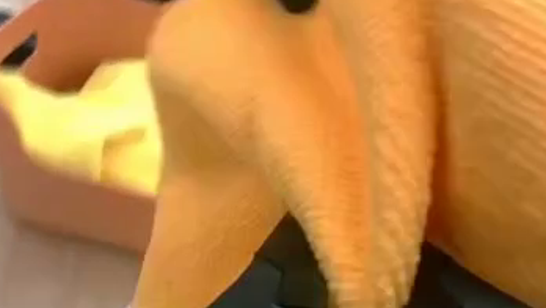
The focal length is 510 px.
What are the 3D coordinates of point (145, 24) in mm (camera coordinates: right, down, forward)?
(-112, -115, 448)

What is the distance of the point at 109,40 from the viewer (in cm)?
44.2

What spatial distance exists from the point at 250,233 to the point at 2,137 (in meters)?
0.249

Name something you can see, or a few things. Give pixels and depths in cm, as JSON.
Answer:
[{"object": "orange towel", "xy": [363, 252], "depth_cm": 7.3}]

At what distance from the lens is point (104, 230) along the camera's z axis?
1.230ft

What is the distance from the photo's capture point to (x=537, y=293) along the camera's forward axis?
74 millimetres

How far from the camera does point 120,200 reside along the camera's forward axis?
13.96 inches

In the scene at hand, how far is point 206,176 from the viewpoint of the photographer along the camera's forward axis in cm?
11.9

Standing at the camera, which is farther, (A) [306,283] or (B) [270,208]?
(B) [270,208]

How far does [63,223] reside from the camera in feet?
1.188

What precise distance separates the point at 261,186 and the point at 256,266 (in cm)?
3.3

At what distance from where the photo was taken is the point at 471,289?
66 mm

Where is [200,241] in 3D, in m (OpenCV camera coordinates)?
(-0.016, 0.020, 0.118)

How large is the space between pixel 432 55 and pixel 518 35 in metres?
0.012

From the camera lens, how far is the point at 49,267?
0.356 meters

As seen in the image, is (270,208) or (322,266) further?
(270,208)

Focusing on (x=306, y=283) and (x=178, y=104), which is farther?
(x=178, y=104)

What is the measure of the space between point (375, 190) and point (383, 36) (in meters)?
0.023
